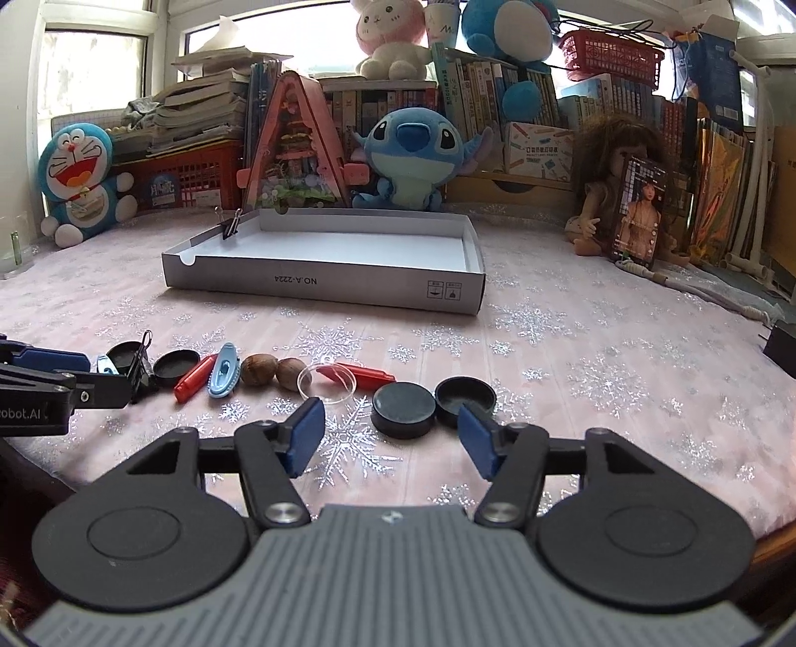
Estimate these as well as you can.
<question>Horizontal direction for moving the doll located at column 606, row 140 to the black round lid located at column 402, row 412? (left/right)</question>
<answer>Left</answer>
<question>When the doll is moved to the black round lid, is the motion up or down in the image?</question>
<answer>Down</answer>
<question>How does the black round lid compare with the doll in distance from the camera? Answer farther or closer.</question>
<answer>Closer</answer>
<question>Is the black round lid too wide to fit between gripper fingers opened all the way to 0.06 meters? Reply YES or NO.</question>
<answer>NO</answer>
